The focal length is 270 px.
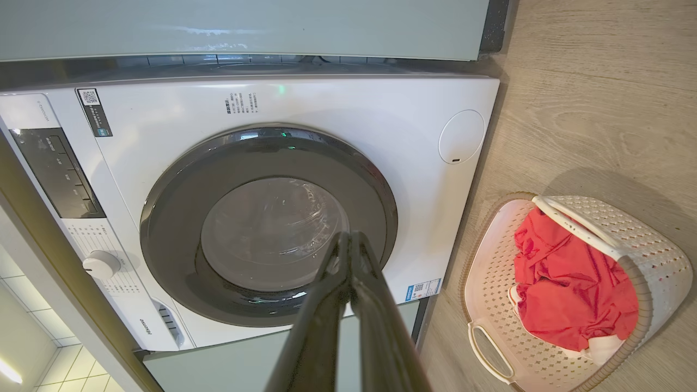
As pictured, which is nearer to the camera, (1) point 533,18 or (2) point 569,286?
(2) point 569,286

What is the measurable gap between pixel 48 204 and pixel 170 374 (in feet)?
1.689

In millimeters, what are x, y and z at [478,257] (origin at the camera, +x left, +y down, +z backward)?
(-239, 114, -484)

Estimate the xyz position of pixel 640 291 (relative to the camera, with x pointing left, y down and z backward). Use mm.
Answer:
(-272, 90, -232)

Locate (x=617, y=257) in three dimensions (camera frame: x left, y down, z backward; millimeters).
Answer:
(-261, 61, -247)

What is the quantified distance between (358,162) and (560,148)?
1.130 ft

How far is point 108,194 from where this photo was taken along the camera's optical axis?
16.90 inches

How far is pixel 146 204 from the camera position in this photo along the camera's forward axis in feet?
1.401

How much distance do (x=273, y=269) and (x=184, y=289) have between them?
17.8 centimetres

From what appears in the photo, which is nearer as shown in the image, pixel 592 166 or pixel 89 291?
pixel 592 166

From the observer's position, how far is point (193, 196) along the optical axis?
438 mm

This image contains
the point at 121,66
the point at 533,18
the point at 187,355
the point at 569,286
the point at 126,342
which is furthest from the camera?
the point at 187,355

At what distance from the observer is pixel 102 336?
0.521 m

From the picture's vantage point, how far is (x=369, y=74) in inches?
18.10

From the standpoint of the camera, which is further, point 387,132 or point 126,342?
point 126,342

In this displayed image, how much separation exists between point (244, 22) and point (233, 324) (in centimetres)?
58.8

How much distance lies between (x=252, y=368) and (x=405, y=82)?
2.698ft

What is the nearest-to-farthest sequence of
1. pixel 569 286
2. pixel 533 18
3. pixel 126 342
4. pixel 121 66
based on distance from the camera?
pixel 569 286
pixel 121 66
pixel 533 18
pixel 126 342

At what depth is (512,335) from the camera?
0.458 metres

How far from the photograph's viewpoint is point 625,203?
36.0cm

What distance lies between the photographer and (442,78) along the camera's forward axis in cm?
48.6

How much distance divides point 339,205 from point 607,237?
1.301 feet

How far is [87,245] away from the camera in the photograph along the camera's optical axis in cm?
46.1
